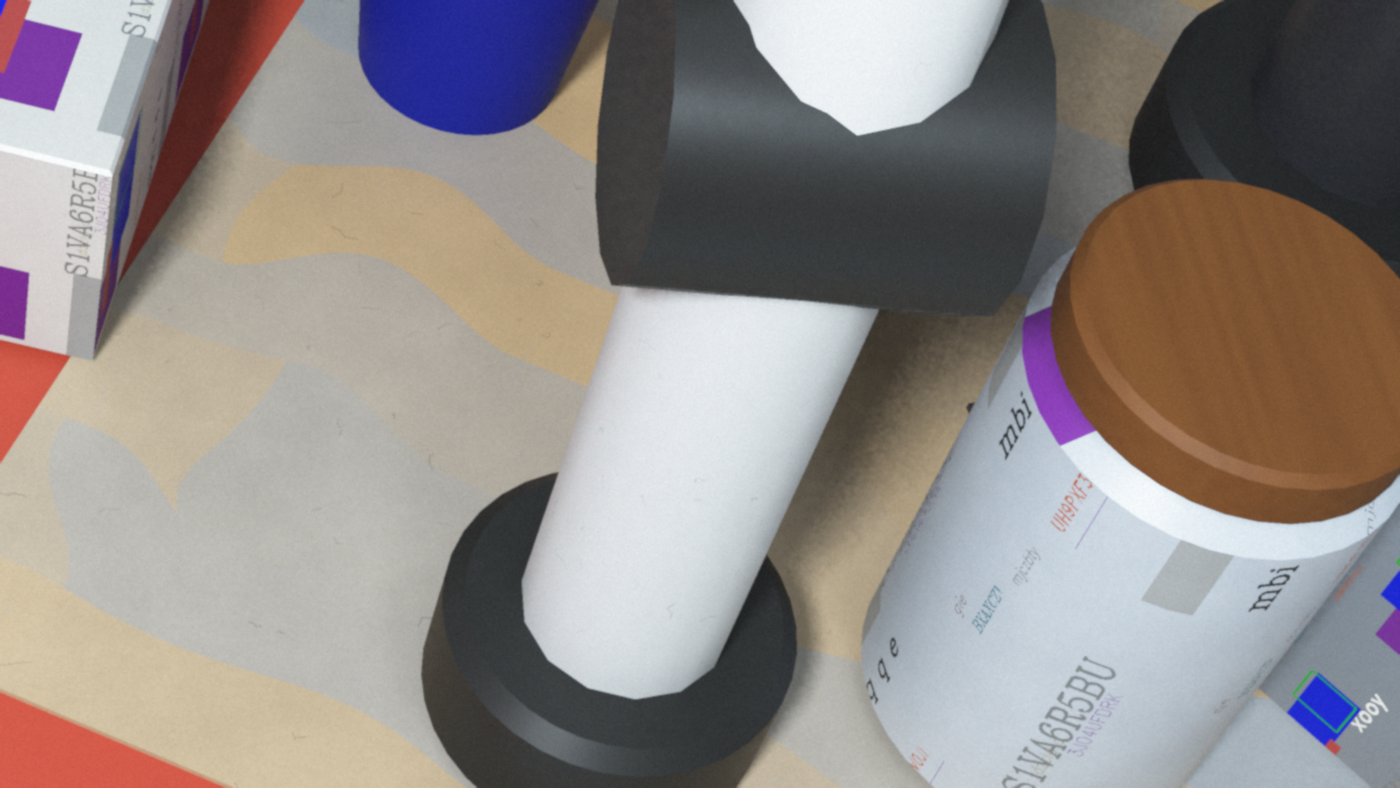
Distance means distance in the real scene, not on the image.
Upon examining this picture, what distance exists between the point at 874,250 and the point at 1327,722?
0.793 feet

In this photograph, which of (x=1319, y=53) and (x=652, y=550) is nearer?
(x=652, y=550)

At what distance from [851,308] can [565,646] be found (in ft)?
0.39

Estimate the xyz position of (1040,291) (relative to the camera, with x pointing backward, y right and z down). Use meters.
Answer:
(-0.524, 0.066, -0.020)

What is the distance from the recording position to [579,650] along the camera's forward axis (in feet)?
1.75

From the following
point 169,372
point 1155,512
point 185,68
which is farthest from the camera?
point 185,68

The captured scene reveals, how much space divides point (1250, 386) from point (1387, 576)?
10.5cm

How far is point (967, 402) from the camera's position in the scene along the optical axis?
2.159 ft

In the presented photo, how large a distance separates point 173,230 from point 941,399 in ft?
0.61

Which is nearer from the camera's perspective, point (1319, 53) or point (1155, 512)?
point (1155, 512)

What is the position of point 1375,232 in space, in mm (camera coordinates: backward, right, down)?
(-678, 169, -40)

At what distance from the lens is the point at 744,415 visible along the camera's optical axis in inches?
18.46

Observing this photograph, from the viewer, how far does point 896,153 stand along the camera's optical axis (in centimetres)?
41.9

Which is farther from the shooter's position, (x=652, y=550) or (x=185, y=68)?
(x=185, y=68)

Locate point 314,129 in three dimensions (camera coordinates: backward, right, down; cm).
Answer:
(-66.1, -9.4, -6.5)

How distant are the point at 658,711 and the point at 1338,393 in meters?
0.15

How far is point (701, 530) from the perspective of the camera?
0.50m

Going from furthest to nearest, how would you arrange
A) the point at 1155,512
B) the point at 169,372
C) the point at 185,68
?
the point at 185,68, the point at 169,372, the point at 1155,512

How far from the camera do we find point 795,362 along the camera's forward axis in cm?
45.9

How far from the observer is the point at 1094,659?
0.53m

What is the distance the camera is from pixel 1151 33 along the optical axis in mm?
757

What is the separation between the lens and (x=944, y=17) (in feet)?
1.32

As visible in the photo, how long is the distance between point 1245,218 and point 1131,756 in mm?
114
